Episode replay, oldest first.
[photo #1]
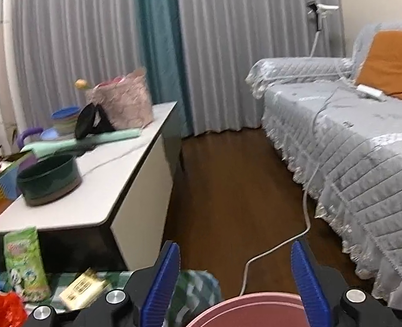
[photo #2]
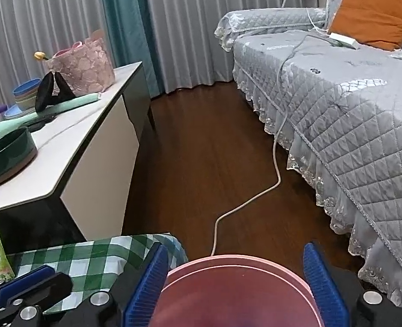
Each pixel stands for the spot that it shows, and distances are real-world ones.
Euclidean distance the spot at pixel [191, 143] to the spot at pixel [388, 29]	107.3 centimetres
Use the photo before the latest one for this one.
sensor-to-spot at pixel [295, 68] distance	152.6 centimetres
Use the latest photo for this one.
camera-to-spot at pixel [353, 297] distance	6.7 centimetres
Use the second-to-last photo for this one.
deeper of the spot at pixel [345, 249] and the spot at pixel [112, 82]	The spot at pixel [112, 82]
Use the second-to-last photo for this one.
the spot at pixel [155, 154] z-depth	77.4 centimetres
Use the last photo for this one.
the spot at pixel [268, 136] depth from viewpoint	121.2 centimetres
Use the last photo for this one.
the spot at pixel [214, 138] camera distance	131.4 centimetres
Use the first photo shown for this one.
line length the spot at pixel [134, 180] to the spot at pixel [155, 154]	25.5 centimetres
